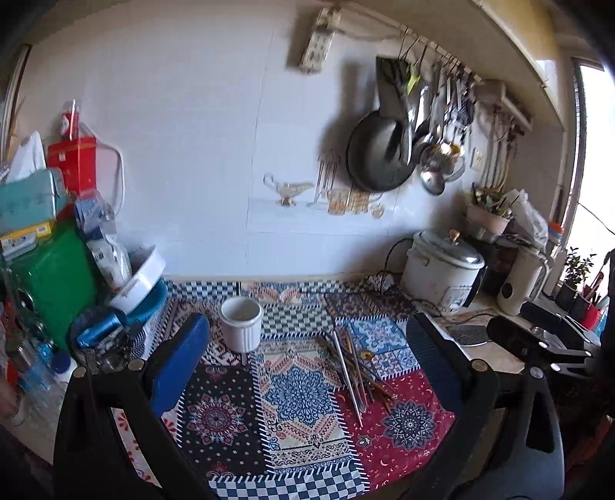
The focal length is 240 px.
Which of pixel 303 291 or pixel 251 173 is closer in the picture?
pixel 251 173

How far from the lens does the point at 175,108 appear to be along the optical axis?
0.407 m

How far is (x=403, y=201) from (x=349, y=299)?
1.159ft

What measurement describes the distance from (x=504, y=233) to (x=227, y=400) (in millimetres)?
1014

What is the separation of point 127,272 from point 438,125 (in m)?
0.849

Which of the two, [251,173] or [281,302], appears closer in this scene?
[251,173]

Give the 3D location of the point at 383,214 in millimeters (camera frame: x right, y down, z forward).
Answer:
(231, -104, 701)

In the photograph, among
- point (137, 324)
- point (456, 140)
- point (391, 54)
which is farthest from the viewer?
point (456, 140)

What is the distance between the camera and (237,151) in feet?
1.649

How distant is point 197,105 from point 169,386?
0.555 meters

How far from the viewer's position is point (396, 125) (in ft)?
1.613

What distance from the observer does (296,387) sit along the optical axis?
0.397 m

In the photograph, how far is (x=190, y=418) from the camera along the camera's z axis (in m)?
0.285

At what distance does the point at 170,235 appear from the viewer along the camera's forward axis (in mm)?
536

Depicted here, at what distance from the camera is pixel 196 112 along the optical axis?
0.430 meters

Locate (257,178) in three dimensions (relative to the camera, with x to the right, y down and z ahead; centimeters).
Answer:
(-12.3, -16.9, 54.7)

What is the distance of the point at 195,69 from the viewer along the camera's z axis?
37.9 centimetres

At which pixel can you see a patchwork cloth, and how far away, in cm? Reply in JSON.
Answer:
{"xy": [300, 392], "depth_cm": 38.8}
